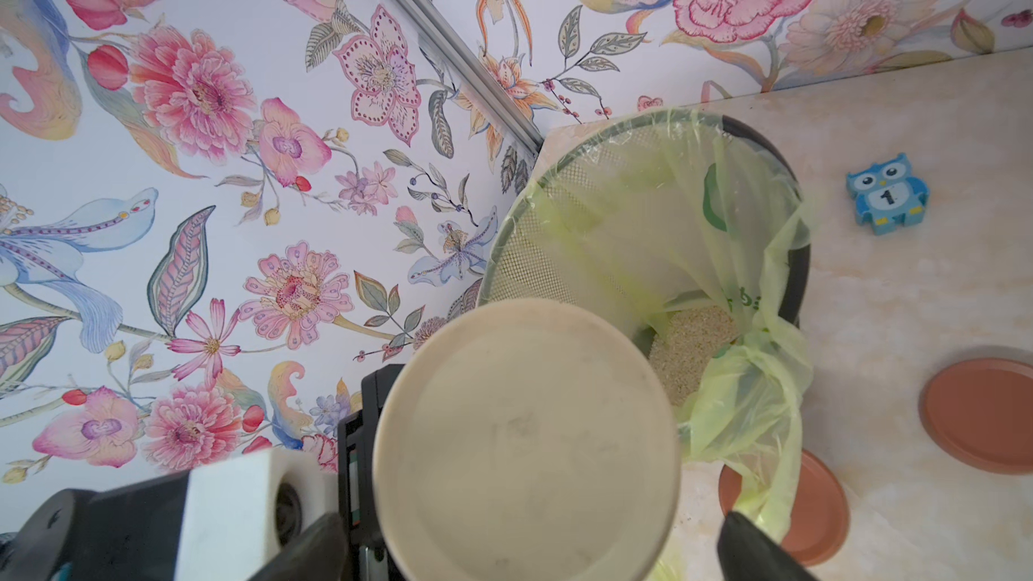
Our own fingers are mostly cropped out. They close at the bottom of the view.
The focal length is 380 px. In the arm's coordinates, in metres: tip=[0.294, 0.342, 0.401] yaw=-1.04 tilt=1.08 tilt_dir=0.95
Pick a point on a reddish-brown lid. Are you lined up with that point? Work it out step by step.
Reddish-brown lid: at (815, 538)
Where the gripper would land, going straight down: (532, 541)
Gap right in the picture ~ 0.041 m
Gap up in the picture ~ 0.001 m
Picture right, in the arm's axes = (cos(yaw), sin(yaw)) = (cos(-1.04), sin(-1.04)) = (0.506, -0.862)
Picture up, in the arm's axes = (-sin(yaw), cos(yaw)) = (0.862, 0.506)
Move = gap right * picture right + gap up * picture up = 0.041 * (0.506, -0.862) + 0.001 * (0.862, 0.506) = (0.022, -0.035) m
New position = tip + move = (0.294, 0.342) + (0.022, -0.035) = (0.316, 0.307) m
Length of the move = sqrt(0.022**2 + (-0.035)**2) = 0.041 m
Lined up (within 0.02 m)? 0.041 >= 0.02, so no
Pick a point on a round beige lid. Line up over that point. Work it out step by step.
Round beige lid: at (525, 453)
Where the gripper would land, going straight down: (532, 541)
Gap right in the picture ~ 0.001 m
Gap up in the picture ~ 0.019 m
Picture right, in the arm's axes = (cos(yaw), sin(yaw)) = (cos(-1.04), sin(-1.04)) = (0.506, -0.862)
Picture up, in the arm's axes = (-sin(yaw), cos(yaw)) = (0.862, 0.506)
Move = gap right * picture right + gap up * picture up = 0.001 * (0.506, -0.862) + 0.019 * (0.862, 0.506) = (0.017, 0.009) m
New position = tip + move = (0.294, 0.342) + (0.017, 0.009) = (0.311, 0.351) m
Length of the move = sqrt(0.017**2 + 0.009**2) = 0.019 m
Lined up before moving (within 0.02 m)? 0.019 < 0.02, so yes
